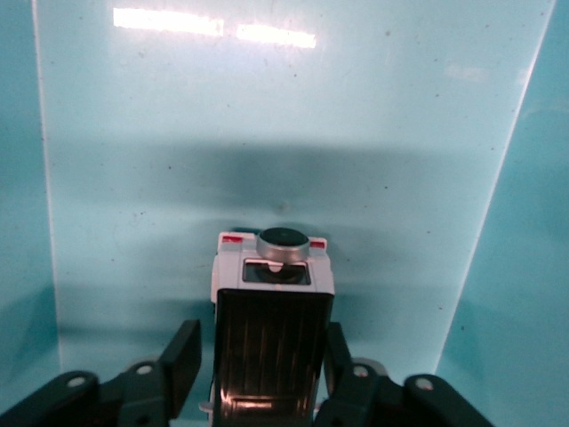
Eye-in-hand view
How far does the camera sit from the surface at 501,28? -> It's roughly 15.1 cm from the lens.
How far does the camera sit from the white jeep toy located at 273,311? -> It's roughly 12.6 cm from the lens.
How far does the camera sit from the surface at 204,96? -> It's roughly 15.0 cm from the lens.
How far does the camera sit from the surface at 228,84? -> It's roughly 15.0 cm from the lens.
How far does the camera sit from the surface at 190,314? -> It's roughly 18.3 cm from the lens.
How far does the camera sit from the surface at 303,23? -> It's roughly 14.4 cm from the lens.
